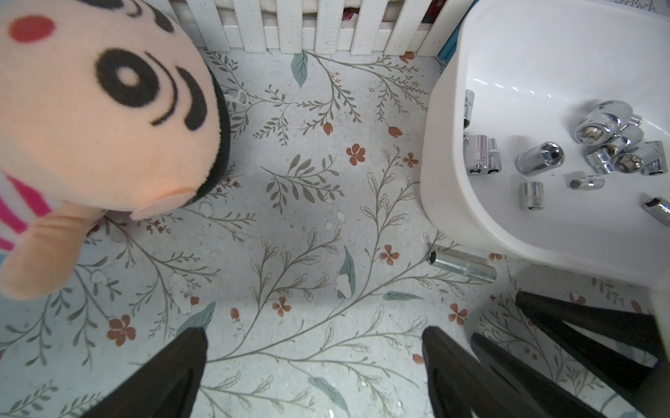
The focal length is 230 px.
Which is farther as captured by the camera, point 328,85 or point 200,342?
point 328,85

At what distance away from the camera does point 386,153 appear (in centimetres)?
19.0

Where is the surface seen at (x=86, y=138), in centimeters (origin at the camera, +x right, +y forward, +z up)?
(-8.8, 8.9, 2.4)

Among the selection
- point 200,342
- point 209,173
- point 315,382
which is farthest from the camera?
point 315,382

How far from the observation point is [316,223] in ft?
0.579

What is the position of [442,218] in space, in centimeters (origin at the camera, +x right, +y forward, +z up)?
(8.1, 15.3, -0.7)

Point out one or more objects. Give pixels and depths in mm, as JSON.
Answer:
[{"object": "screws", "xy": [540, 158], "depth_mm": 177}]

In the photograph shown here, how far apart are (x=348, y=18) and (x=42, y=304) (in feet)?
0.949

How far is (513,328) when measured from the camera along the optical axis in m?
0.167

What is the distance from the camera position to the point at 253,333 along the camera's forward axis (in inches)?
6.30

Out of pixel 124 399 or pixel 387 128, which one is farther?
pixel 387 128

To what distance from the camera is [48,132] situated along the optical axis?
87mm

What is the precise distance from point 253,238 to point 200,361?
0.100 m

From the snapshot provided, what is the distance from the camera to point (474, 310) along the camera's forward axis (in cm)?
16.8

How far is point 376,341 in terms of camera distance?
6.39 inches

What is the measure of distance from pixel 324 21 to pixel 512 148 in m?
0.177

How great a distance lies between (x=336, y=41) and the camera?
19.5cm

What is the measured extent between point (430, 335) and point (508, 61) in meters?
0.207
